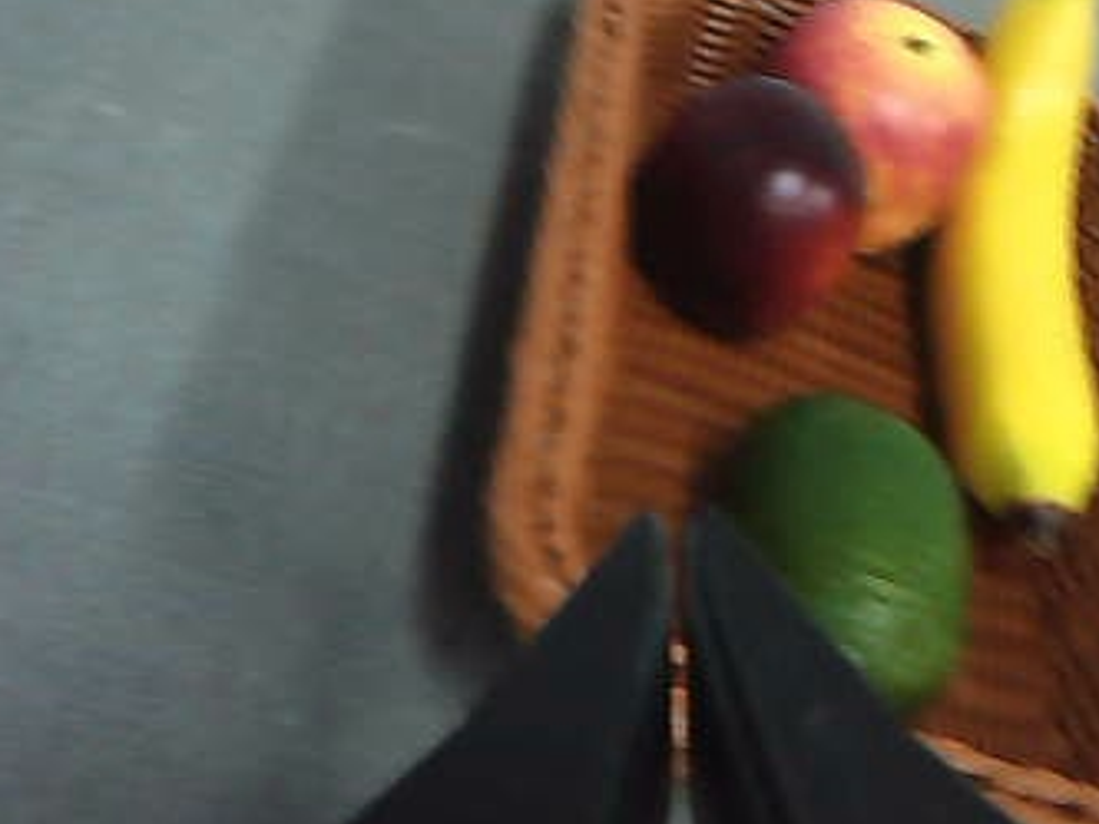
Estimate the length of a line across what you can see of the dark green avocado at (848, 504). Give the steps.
Real size ≈ 6.2 cm
Edges: (769, 411), (965, 640)
Apparent size = sqrt((965 - 769)^2 + (640 - 411)^2) = 301 px
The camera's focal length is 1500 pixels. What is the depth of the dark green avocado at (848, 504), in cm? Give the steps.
Distance = focal length * real size / apparent size = 1500 * 6.2 / 301 = 30.9 cm
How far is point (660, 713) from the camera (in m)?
0.101
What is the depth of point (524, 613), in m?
0.254
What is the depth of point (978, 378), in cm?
40.0
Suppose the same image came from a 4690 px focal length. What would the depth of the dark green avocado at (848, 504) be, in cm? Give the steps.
Distance = focal length * real size / apparent size = 4690 * 6.2 / 301 = 96.6 cm
